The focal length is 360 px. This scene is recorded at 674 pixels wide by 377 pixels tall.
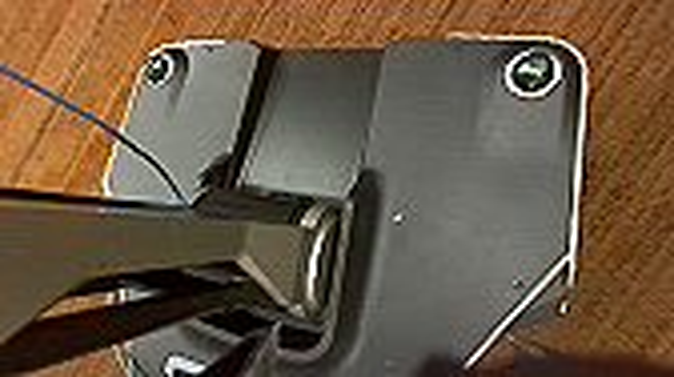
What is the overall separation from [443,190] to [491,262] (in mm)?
92

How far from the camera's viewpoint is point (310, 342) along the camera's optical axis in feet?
1.320

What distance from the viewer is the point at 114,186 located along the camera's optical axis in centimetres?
56.5

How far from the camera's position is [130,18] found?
1.000 meters

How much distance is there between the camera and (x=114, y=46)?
1.005 metres

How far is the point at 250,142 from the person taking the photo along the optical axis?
20.88 inches

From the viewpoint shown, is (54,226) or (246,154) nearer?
(54,226)

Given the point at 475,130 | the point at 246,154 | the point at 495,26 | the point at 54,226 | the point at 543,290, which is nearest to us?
the point at 54,226

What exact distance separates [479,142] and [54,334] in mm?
402

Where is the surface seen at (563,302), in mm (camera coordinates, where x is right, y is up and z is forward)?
(236, -119, 376)

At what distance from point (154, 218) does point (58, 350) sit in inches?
3.11

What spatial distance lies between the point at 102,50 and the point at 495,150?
1.092 meters

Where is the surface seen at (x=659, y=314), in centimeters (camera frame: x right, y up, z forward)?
(49.6, -19.4, 55.4)

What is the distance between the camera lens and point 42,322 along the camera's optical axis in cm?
17.9

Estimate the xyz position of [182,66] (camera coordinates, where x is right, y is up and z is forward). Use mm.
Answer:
(-243, 194, 574)

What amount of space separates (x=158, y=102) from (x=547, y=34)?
0.675 metres

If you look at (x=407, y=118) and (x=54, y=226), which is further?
(x=407, y=118)

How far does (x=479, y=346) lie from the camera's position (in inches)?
14.27

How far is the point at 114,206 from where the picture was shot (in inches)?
7.90

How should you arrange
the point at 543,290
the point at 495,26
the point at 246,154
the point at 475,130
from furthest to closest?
1. the point at 495,26
2. the point at 246,154
3. the point at 475,130
4. the point at 543,290

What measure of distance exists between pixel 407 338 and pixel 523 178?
21.4 centimetres

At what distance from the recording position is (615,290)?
1.856 ft
